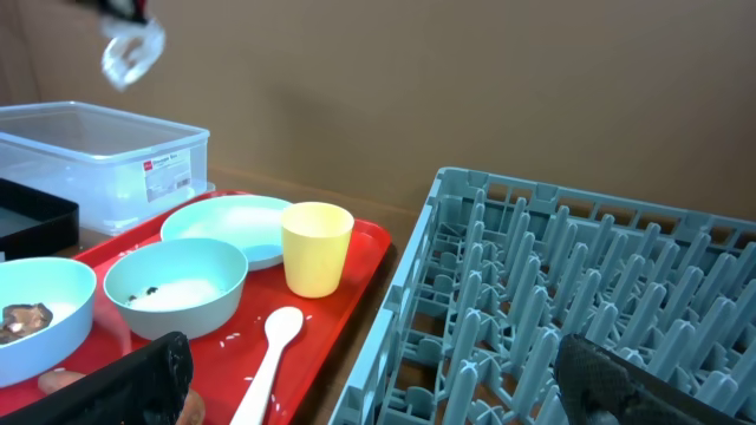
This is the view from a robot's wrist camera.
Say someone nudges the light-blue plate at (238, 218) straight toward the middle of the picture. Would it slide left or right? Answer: right
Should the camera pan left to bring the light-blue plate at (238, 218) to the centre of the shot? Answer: yes
